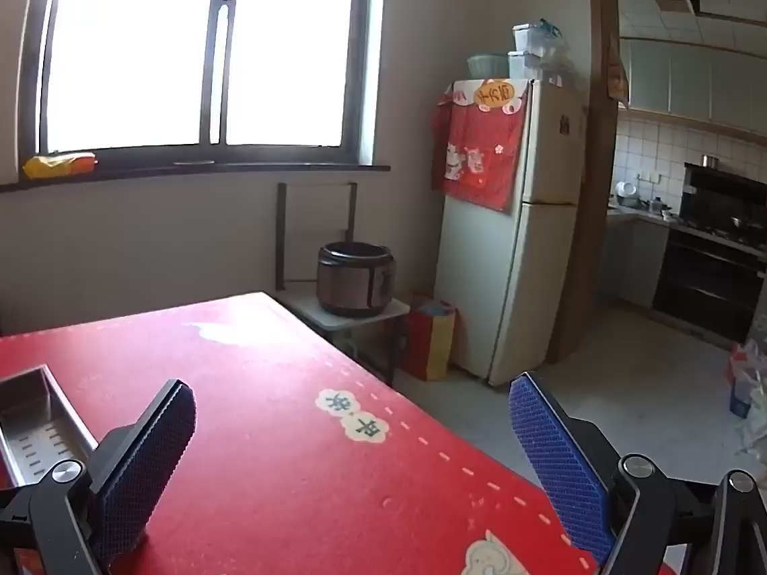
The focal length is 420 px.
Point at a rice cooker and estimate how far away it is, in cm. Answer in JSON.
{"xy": [355, 277], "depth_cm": 138.3}
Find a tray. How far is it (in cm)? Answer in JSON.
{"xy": [29, 419], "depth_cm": 36.4}
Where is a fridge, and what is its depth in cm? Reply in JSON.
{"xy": [517, 229], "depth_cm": 159.5}
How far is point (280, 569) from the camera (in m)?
0.26
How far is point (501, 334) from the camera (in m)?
1.72
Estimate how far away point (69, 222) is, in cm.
111.5
